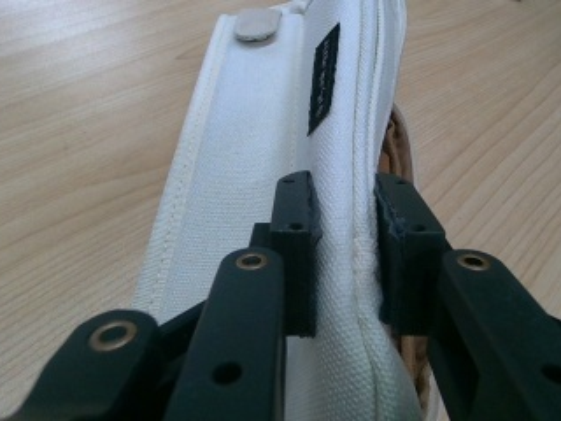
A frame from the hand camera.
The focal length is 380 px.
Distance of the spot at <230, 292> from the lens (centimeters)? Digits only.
6.9

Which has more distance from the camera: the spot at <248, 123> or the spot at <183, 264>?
spot at <248, 123>

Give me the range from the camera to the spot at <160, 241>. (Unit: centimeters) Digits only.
17.3

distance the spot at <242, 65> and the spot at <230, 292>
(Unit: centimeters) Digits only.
18.5

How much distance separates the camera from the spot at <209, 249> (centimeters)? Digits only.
16.9

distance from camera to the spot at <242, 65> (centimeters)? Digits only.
22.5

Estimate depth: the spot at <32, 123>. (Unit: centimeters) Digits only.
20.3

